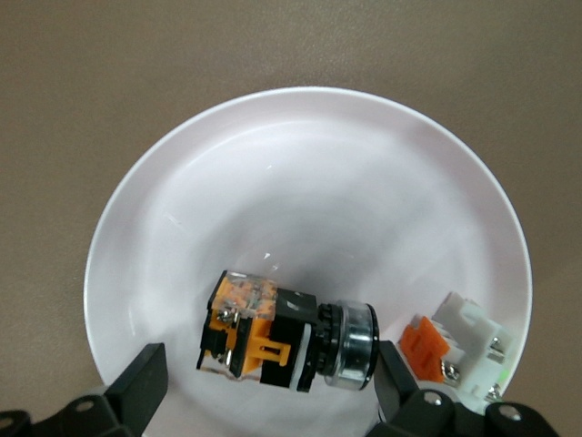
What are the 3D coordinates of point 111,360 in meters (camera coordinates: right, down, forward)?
(-0.080, 0.062, 0.154)

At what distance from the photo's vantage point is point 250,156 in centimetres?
14.4

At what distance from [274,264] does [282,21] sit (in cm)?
10.0

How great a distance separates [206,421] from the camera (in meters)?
0.169

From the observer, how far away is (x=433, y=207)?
14.6 centimetres

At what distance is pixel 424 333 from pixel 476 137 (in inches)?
3.34

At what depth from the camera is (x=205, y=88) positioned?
0.474 feet

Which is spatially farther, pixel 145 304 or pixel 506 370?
pixel 145 304

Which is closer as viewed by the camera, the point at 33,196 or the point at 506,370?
the point at 506,370

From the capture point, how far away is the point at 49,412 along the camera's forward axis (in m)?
0.177

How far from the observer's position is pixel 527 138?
5.85 inches

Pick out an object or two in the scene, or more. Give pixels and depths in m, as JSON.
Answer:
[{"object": "orange switch", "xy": [273, 337], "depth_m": 0.122}, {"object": "pink plate", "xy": [273, 146], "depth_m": 0.143}]

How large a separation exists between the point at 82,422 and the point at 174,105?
11.5 cm

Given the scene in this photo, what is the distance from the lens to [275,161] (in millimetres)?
145

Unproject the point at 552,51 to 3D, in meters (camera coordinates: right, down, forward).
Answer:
(0.105, -0.068, 0.141)

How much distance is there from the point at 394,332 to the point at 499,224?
64 mm

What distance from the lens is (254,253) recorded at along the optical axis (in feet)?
0.506
